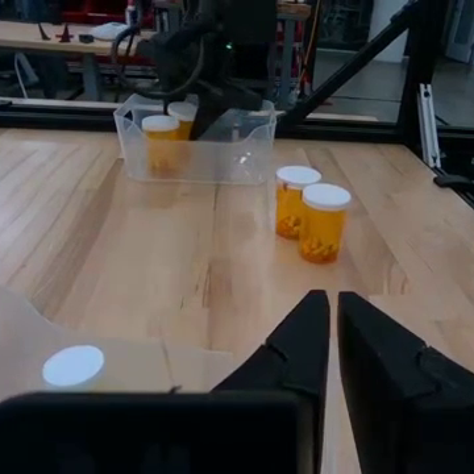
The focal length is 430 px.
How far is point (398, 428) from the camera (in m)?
0.063
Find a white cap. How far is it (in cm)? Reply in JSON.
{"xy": [324, 196], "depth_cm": 39.5}
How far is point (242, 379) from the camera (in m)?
0.063
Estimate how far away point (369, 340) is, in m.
0.077
